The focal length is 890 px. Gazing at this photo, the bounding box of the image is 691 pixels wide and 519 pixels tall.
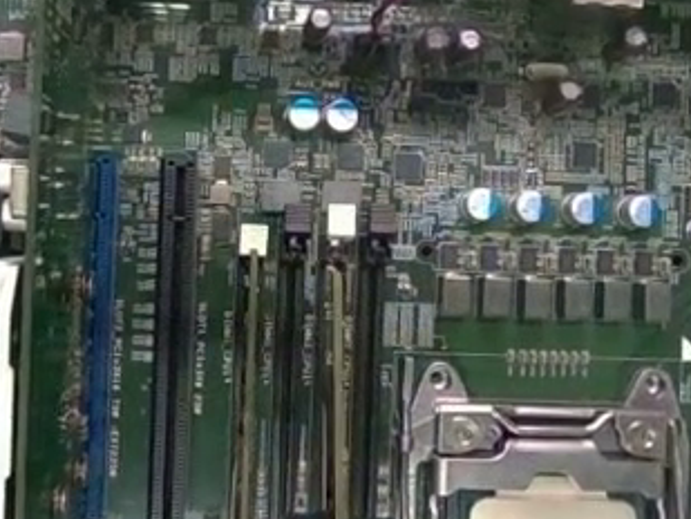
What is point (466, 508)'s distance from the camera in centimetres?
22.8

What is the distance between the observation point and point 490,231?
0.757ft

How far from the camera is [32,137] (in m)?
0.146

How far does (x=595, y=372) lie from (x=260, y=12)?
12.7cm

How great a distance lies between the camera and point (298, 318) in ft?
0.733

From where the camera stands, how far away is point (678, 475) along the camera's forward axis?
23.4 cm

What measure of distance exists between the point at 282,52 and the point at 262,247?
0.053 meters

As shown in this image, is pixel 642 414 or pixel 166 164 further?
pixel 642 414

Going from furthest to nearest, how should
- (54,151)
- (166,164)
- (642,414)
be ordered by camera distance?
(642,414) → (166,164) → (54,151)

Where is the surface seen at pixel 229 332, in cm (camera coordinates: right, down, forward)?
(-3.0, 1.8, 22.3)

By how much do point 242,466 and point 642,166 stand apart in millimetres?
129

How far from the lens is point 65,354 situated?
6.95 inches

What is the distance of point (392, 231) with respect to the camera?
209 mm

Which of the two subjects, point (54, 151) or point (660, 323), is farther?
point (660, 323)

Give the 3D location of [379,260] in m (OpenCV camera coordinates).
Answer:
(0.008, 0.000, 0.223)

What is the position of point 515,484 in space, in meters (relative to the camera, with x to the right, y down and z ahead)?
(0.042, 0.056, 0.227)

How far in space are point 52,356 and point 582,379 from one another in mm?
136

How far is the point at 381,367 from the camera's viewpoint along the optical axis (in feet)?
0.746

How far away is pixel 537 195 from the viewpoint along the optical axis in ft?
0.740

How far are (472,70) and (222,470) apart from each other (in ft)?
0.394

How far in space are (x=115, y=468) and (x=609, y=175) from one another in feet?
0.482

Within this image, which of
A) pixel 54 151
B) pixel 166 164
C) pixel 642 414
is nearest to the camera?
pixel 54 151
